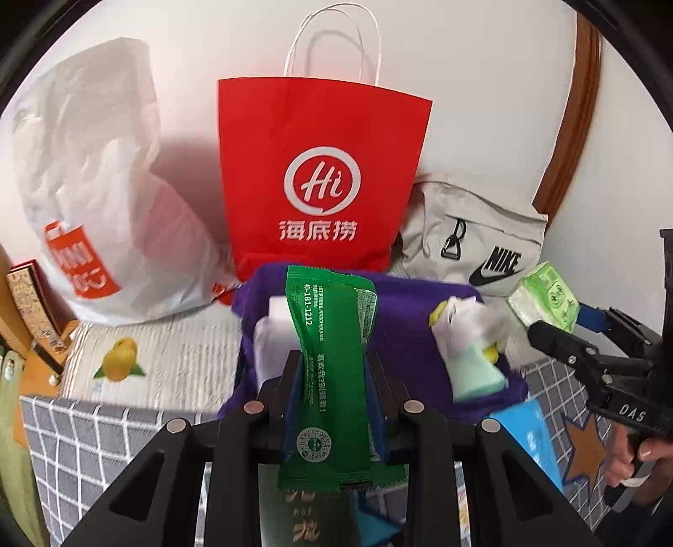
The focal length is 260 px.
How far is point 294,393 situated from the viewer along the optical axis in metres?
0.089

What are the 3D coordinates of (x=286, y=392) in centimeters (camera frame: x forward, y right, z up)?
(8.7, -1.6, -3.6)

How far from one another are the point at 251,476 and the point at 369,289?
12.0 cm

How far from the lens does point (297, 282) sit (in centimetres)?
14.6

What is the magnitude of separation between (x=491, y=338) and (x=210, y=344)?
0.343 m

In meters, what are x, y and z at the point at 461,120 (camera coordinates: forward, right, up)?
(0.345, 0.231, 0.308)

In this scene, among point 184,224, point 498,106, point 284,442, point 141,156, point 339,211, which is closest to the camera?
point 284,442

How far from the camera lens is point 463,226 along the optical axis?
13.63 inches

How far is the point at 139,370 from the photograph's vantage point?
23.5 centimetres

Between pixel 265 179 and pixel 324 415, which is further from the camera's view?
pixel 265 179

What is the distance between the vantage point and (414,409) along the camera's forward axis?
0.076 m

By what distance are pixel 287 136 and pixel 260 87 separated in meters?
0.061

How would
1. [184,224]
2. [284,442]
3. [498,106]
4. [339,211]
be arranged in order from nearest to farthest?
[284,442]
[184,224]
[339,211]
[498,106]

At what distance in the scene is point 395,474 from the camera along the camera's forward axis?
87 mm

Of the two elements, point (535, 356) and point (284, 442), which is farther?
point (535, 356)

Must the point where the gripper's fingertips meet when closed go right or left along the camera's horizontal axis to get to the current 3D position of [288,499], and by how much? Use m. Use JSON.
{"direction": "left", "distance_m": 0.031}

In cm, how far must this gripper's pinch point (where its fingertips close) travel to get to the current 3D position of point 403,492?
18.8

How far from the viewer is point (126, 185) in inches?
5.97

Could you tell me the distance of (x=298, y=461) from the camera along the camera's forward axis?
0.299 feet

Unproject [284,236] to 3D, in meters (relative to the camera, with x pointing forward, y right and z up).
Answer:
(0.314, -0.059, 0.069)

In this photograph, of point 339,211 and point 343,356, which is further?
point 339,211

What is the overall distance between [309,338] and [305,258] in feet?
0.755

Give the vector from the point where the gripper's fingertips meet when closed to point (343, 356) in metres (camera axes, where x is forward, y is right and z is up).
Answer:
(-0.011, 0.006, 0.005)

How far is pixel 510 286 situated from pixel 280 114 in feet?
1.507

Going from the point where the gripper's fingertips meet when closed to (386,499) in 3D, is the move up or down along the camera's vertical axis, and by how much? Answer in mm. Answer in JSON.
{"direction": "down", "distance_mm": 165}

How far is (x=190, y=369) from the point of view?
0.256 m

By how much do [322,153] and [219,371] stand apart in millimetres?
262
